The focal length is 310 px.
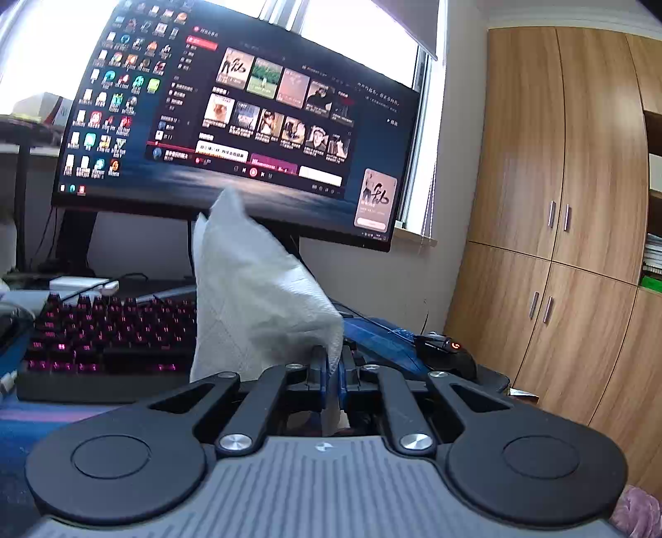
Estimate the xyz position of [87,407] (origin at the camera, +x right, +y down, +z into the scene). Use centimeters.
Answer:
(-16.9, 9.1, 15.3)

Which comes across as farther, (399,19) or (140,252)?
(399,19)

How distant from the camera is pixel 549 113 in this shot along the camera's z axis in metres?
0.960

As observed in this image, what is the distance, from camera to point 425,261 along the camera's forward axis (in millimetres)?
1138

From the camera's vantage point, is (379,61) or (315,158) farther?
(379,61)

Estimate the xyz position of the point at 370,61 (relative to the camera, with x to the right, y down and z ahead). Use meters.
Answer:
(0.140, -0.702, 0.818)

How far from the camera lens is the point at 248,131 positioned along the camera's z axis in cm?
41.5

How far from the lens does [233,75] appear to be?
37.1cm

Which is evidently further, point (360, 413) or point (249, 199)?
point (249, 199)

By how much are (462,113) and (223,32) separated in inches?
44.56

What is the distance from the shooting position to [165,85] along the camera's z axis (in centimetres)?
31.8

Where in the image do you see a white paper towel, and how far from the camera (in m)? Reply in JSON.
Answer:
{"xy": [256, 289], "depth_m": 0.136}

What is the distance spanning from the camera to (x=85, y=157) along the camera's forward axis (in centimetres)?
28.1

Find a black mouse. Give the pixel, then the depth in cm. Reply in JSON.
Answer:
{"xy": [447, 351], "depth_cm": 37.9}

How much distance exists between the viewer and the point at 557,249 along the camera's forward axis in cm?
98.1

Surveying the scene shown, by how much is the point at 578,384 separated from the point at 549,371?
0.484ft

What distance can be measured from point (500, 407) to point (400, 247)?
3.234 ft

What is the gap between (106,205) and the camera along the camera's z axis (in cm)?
32.0

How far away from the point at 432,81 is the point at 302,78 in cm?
85.0
